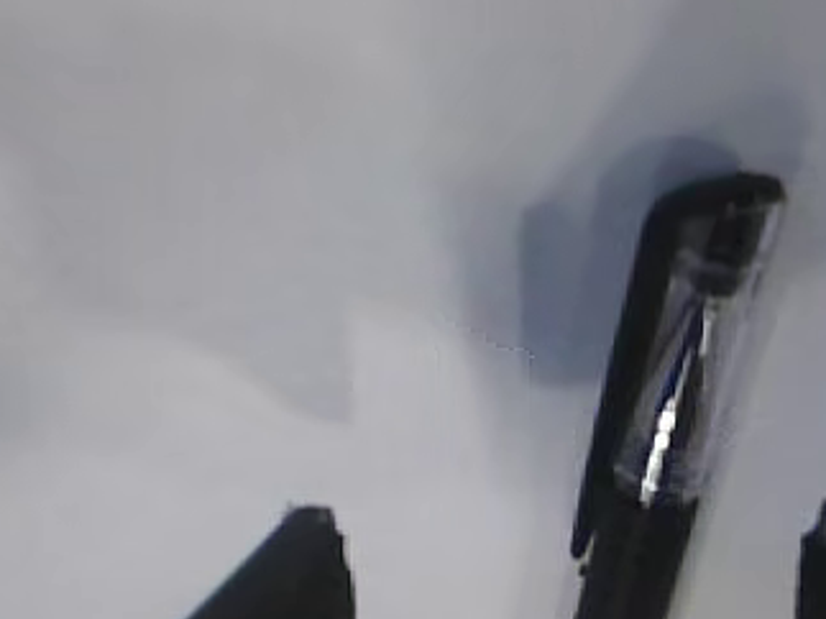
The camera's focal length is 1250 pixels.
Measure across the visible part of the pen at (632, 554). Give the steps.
Physical size ≈ 1.3 cm
Opposite edges: (573, 540), (680, 567)
Apparent size = √((680 − 573)² + (567 − 540)²) = 110 px
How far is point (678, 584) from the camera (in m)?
0.150
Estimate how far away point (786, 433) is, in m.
0.139
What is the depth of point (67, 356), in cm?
15.3
